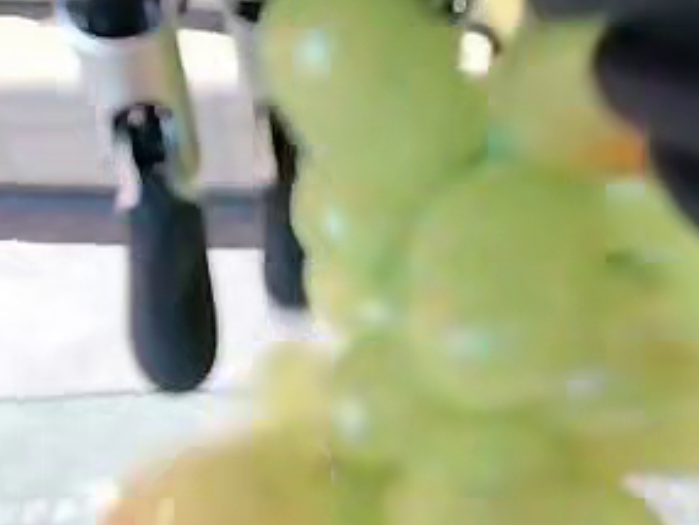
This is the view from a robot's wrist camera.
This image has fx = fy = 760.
The point at <297, 65> sits 0.099 m from the camera.
The distance from the camera to the point at <327, 320> comes out to 0.114 m.
The point at <450, 516> and the point at <327, 320> sit about 0.035 m from each other.
From the viewpoint, the point at <133, 199> is farther than the point at <678, 155> by approximately 0.073 m.
Of the point at <339, 256> and the point at <121, 111>, the shallower in depth is the point at <339, 256>.
Looking through the camera, the point at <450, 516> is about 0.094 m away.
